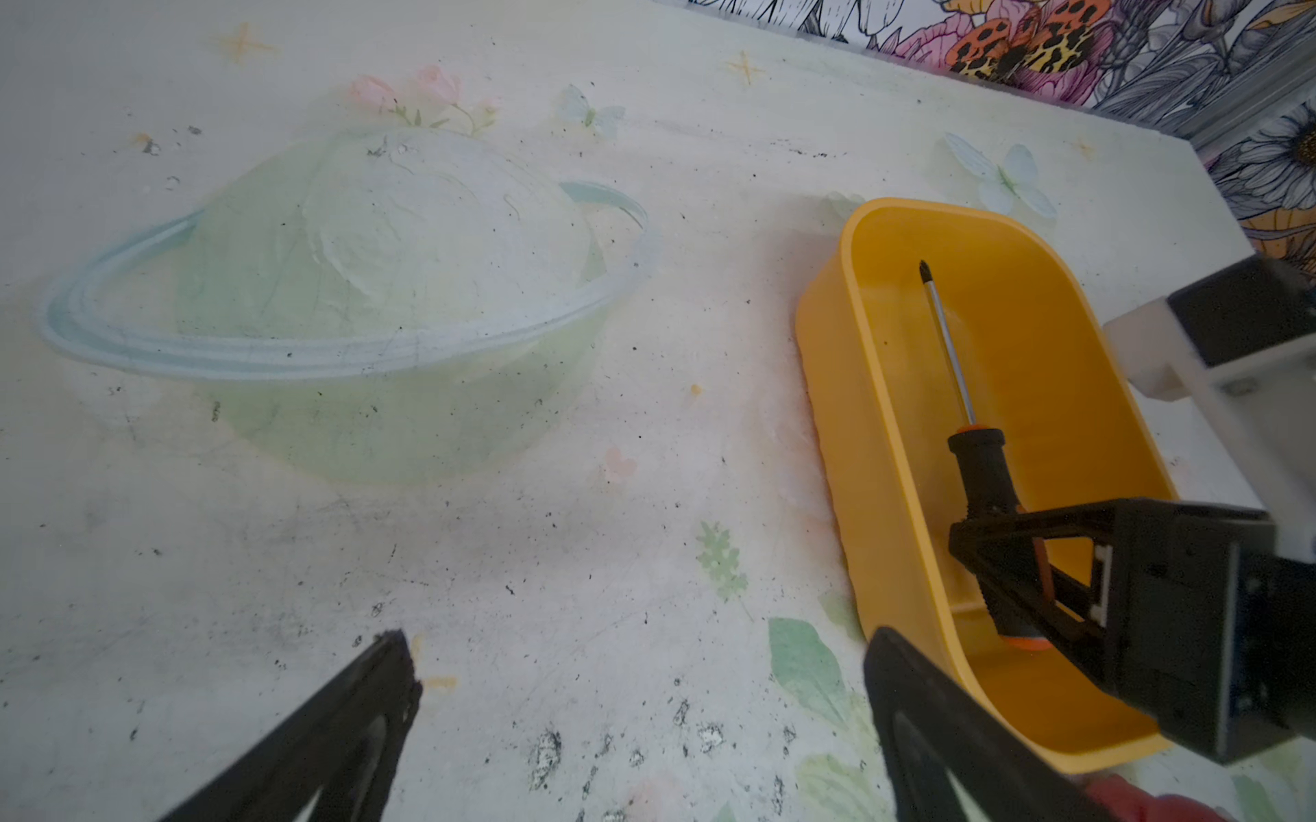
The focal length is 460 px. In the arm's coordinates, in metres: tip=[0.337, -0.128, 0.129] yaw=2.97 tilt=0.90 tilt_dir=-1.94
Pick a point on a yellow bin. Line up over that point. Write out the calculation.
Yellow bin: at (854, 398)
Where the gripper would land: (573, 640)
Error right in the image ≈ 0.127 m
Error up in the image ≈ 0.099 m
Image right, in the arm's axes = (cos(yaw), sin(yaw)) = (cos(2.97), sin(2.97)) = (-0.985, 0.171)
Image up, in the arm's axes = (-sin(yaw), cos(yaw)) = (-0.171, -0.985)
Move = error right × image right + error up × image up = 0.127 × (-0.985, 0.171) + 0.099 × (-0.171, -0.985) = (-0.142, -0.076) m
New position = tip + move = (0.337, -0.128) + (-0.142, -0.076) = (0.195, -0.204) m
Distance to move = √((-0.142)² + (-0.076)²) = 0.161 m
Lined up already (within 0.02 m)? 0.161 ≥ 0.02, so no
